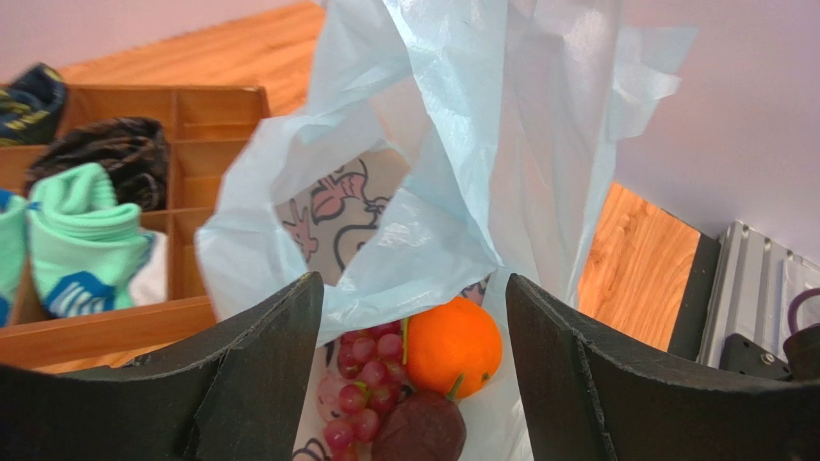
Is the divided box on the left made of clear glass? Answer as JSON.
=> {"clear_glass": false, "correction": "The divided box is brown and looks wooden."}
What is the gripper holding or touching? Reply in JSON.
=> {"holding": null, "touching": "possibly the pale plastic bag, but contact is unclear"}
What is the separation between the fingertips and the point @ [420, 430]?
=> Approx. 155mm
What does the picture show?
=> A gripper's two dark fingers reach toward a pale plastic bag with fruit in it, with a wooden divided box of rolled cloth items nearby on a wooden surface.
